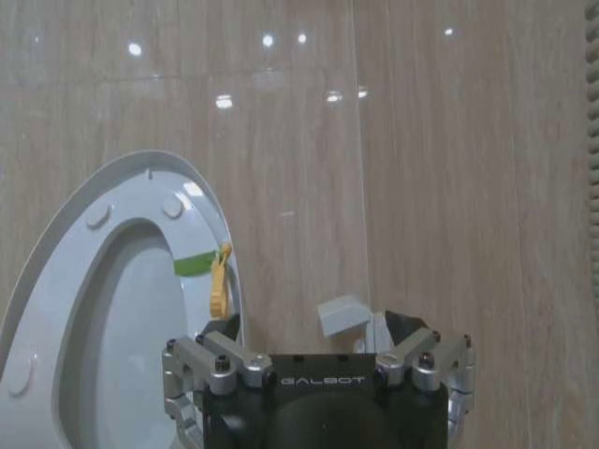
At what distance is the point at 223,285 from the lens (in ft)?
1.501

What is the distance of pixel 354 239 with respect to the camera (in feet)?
2.728

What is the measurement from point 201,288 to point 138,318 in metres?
0.138

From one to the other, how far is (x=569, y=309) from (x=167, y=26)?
0.965 m

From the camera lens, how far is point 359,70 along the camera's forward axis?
33.19 inches

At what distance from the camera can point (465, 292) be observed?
0.462 m

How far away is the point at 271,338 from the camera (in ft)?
2.627

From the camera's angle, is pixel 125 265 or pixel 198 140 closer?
pixel 125 265

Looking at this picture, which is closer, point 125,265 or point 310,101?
point 125,265

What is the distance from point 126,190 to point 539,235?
0.630 meters

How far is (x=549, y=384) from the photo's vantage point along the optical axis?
31.5 cm

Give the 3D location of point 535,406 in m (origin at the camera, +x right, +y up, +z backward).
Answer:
(0.268, -0.151, -0.336)

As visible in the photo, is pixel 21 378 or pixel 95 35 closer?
pixel 21 378

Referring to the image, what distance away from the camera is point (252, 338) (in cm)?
80.2

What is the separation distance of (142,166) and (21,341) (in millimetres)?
285

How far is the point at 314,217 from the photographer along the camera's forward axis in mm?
833

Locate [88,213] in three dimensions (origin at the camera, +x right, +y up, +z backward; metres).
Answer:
(-0.377, 0.019, -0.539)
